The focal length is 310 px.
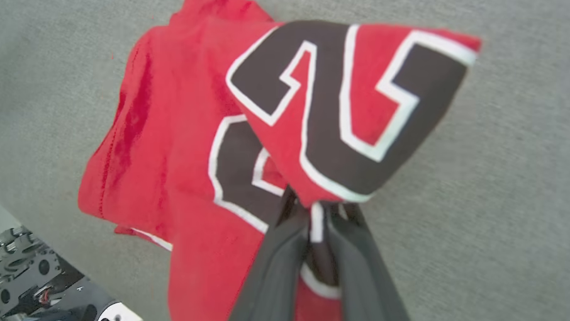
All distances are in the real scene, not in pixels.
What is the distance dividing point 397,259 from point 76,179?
0.257m

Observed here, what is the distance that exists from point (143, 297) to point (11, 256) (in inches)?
17.17

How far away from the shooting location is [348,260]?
0.223 feet

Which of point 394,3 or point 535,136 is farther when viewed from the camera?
point 394,3

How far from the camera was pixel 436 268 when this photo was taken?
0.172m

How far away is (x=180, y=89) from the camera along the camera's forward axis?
18.1 cm

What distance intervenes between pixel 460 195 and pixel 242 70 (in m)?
0.142

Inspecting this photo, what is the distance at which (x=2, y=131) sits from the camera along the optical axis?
29.8cm

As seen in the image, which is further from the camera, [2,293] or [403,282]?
[2,293]

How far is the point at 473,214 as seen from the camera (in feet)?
0.551

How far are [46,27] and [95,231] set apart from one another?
19.0cm

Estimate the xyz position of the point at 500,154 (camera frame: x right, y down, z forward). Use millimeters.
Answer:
(125, -4, 166)

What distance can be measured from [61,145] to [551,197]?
1.174ft

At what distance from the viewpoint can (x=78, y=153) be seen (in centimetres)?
26.4

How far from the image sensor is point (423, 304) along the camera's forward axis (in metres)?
0.174

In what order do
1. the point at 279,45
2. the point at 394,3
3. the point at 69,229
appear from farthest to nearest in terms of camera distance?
the point at 69,229
the point at 394,3
the point at 279,45

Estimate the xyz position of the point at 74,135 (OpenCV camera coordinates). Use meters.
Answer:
(-0.173, -0.021, 0.266)

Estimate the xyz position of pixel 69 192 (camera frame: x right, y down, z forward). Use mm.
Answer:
(-179, 26, 267)

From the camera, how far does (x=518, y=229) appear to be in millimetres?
161

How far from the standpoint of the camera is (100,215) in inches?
7.68

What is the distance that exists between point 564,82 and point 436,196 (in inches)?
3.92

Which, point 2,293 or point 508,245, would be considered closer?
point 508,245

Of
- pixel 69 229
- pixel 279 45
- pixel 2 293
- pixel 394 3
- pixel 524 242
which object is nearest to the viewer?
pixel 279 45
